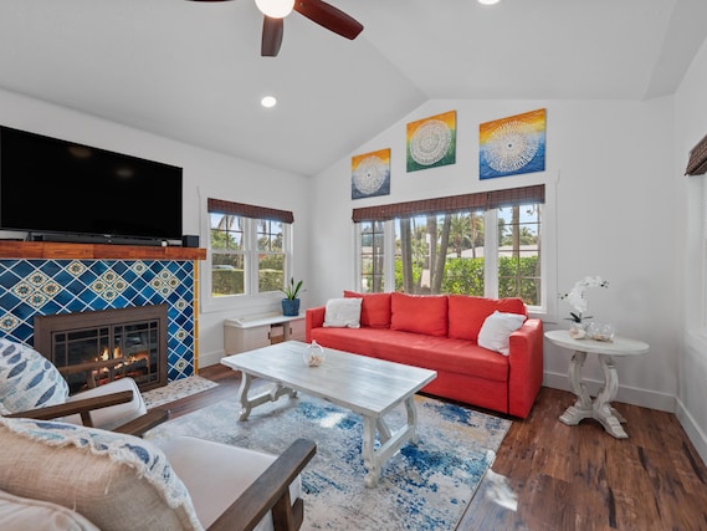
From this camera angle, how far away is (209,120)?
3521 mm

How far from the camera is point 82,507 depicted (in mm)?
652

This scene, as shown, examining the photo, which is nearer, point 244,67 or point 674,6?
point 674,6

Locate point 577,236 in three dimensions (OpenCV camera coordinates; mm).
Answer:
(2090, -269, 3312)

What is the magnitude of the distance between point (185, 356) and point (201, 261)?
106cm

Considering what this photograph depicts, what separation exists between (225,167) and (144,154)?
3.03 feet

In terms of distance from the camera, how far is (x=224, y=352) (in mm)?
4151

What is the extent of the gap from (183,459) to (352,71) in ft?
10.9

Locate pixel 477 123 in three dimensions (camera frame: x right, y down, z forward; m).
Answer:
(1.34, -1.53, 3.78)

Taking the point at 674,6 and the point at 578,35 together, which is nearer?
the point at 674,6

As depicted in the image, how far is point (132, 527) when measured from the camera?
69 centimetres

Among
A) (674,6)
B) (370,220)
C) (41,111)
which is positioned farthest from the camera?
(370,220)

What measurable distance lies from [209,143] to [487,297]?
11.7 ft

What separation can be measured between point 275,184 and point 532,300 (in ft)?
11.5

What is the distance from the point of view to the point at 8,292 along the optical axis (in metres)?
2.52

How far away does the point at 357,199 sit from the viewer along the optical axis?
4.79 metres

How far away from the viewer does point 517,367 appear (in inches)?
105

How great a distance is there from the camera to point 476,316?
11.3 ft

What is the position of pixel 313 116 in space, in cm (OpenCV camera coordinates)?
(-45, -167, 386)

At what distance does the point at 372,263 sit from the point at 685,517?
3.59 metres

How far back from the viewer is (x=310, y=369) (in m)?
2.45

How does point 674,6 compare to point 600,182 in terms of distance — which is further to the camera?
point 600,182

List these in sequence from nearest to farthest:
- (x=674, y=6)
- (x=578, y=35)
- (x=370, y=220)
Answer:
1. (x=674, y=6)
2. (x=578, y=35)
3. (x=370, y=220)
